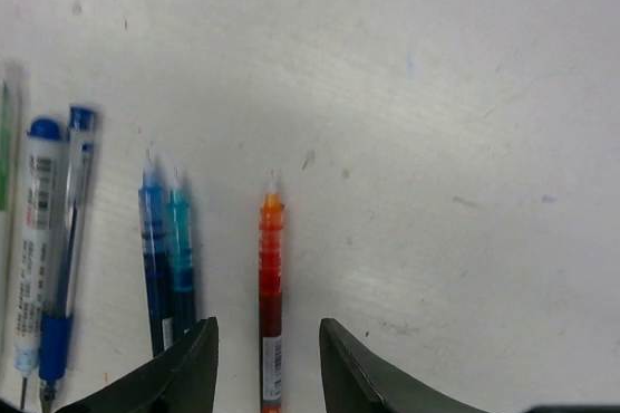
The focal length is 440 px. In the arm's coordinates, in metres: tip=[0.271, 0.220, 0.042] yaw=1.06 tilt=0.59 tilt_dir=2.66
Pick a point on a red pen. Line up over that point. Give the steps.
Red pen: pixel (271, 211)
Going straight down, the gripper lands at: (269, 283)
Offset right in the picture ≈ 0.000 m
Offset up in the picture ≈ 0.029 m
Picture right, in the arm's axes = (cos(yaw), sin(yaw)) = (cos(1.06), sin(1.06)) = (0.489, 0.872)
Picture up, in the arm's axes = (-sin(yaw), cos(yaw)) = (-0.872, 0.489)
Move = offset right × picture right + offset up × picture up = 0.000 × (0.489, 0.872) + 0.029 × (-0.872, 0.489) = (-0.025, 0.014) m
Target = tip + move = (0.271, 0.220) + (-0.025, 0.014) = (0.246, 0.234) m
Length of the move = √((-0.025)² + 0.014²) = 0.029 m
Already lined up (within 0.02 m)? 0.029 ≥ 0.02, so no
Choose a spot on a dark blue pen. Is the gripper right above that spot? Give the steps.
Dark blue pen: pixel (149, 192)
Going straight down, the gripper lands at: (269, 283)
Offset right in the picture ≈ -0.044 m
Offset up in the picture ≈ 0.036 m
Picture right, in the arm's axes = (cos(yaw), sin(yaw)) = (cos(1.06), sin(1.06)) = (0.489, 0.872)
Picture up, in the arm's axes = (-sin(yaw), cos(yaw)) = (-0.872, 0.489)
Move = offset right × picture right + offset up × picture up = -0.044 × (0.489, 0.872) + 0.036 × (-0.872, 0.489) = (-0.053, -0.021) m
Target = tip + move = (0.271, 0.220) + (-0.053, -0.021) = (0.218, 0.199) m
Length of the move = √((-0.053)² + (-0.021)²) = 0.057 m
Lined up (within 0.02 m)? 0.057 ≥ 0.02, so no
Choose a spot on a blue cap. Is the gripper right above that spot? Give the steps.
Blue cap: pixel (44, 127)
Going straight down, the gripper lands at: (269, 283)
Offset right in the picture ≈ -0.080 m
Offset up in the picture ≈ 0.059 m
Picture right, in the arm's axes = (cos(yaw), sin(yaw)) = (cos(1.06), sin(1.06)) = (0.489, 0.872)
Picture up, in the arm's axes = (-sin(yaw), cos(yaw)) = (-0.872, 0.489)
Move = offset right × picture right + offset up × picture up = -0.080 × (0.489, 0.872) + 0.059 × (-0.872, 0.489) = (-0.091, -0.041) m
Target = tip + move = (0.271, 0.220) + (-0.091, -0.041) = (0.180, 0.179) m
Length of the move = √((-0.091)² + (-0.041)²) = 0.100 m
Lined up (within 0.02 m)? 0.100 ≥ 0.02, so no
